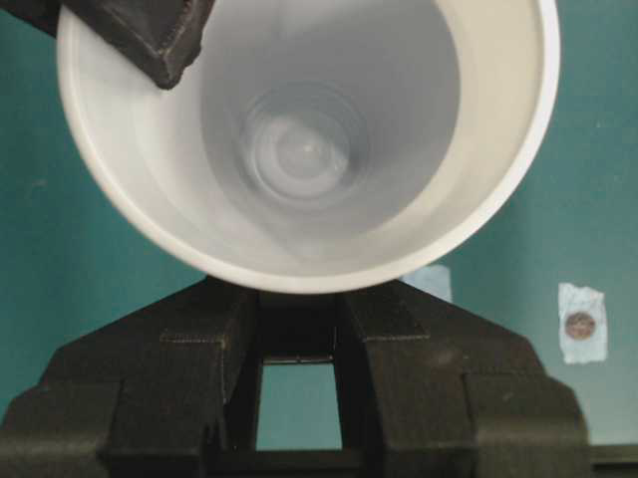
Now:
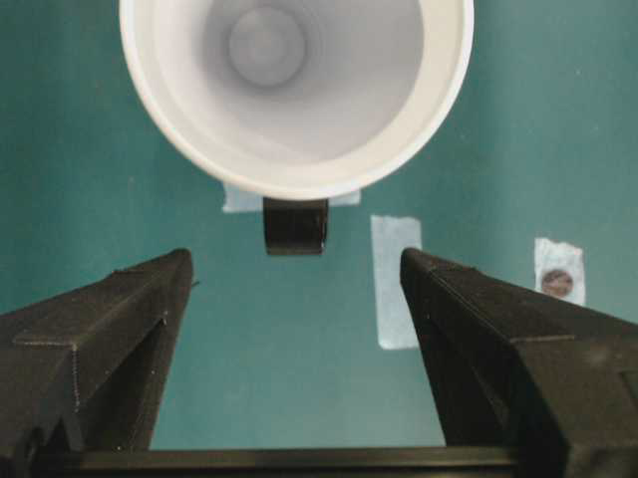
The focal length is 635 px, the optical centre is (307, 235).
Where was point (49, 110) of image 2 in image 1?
hidden
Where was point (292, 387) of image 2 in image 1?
[333, 423]
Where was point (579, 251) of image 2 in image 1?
[601, 295]
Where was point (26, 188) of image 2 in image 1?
[82, 242]
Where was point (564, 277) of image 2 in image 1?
[587, 319]
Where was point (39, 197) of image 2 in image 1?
[95, 250]
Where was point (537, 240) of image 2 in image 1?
[561, 285]
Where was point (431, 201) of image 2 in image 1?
[461, 250]
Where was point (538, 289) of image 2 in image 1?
[563, 330]
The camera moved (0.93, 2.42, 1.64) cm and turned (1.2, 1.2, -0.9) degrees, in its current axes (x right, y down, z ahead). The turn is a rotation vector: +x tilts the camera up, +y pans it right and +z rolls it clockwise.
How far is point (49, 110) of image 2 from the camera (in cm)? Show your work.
Match in image 1: hidden, so can't triangulate
Estimated depth ~ 23.4 cm
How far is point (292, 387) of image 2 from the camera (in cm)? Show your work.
Match in image 1: (333, 423)
Lens distortion: small
Without the rotation = (333, 423) rotated by (-1.2, -1.2, 0.9) degrees = (317, 438)
Parallax in y = 438 - 387 = 51 px
Pixels from centre = 438 - 235 = 203 px
Depth = (focal length * move down - pixels from centre * move ahead) / parallax = (635 * 2.42 - 203 * 1.64) / 51 = (1536.7 - 332.92) / 51 = 1203.78 / 51 = 23.6 cm
